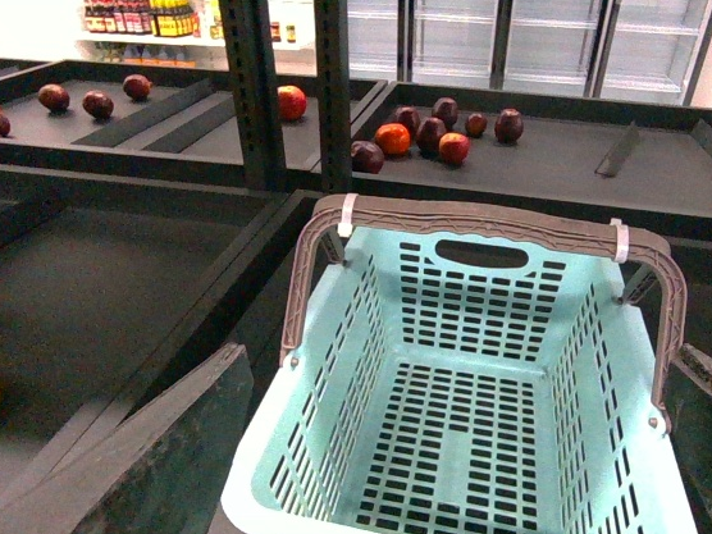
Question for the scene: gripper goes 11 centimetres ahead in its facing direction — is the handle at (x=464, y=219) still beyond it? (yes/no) Yes.
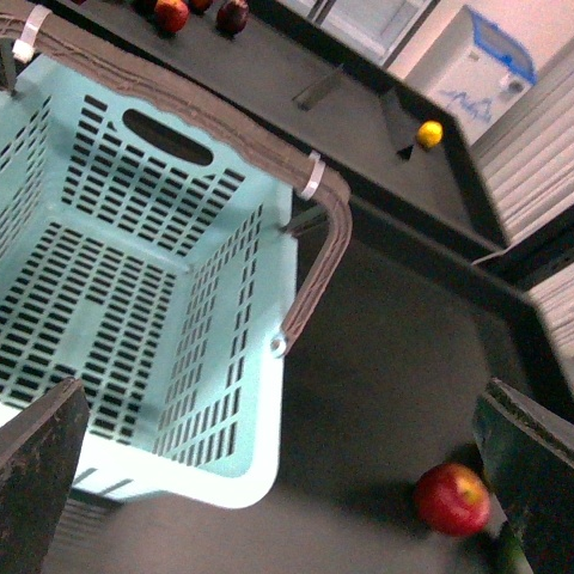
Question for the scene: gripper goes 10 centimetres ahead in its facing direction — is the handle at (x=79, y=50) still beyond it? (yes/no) Yes.
